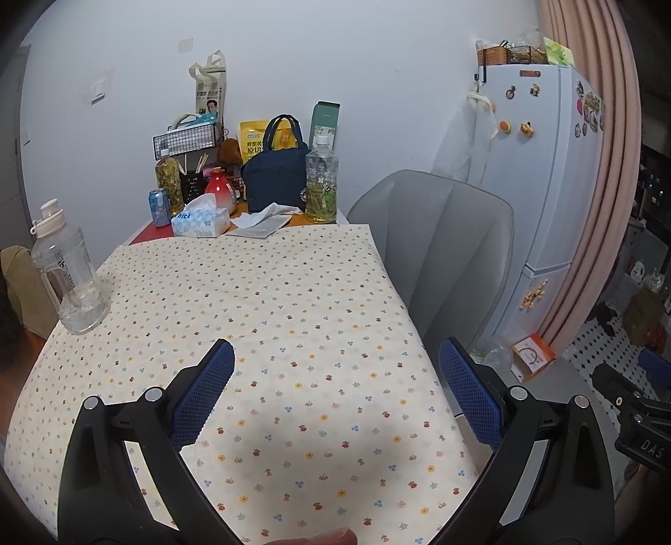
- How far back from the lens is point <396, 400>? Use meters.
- Roughly 0.259 meters from the viewpoint.
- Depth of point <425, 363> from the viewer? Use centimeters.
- Point <425, 363> sits about 30.7 centimeters away.
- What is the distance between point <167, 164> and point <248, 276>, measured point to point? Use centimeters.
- They're about 56.7 centimeters apart.
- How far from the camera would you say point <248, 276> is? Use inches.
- The depth is 18.1 inches.
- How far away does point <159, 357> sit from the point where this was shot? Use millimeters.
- The camera is 281 millimeters from point <159, 357>.
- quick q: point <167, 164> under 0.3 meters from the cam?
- Nope
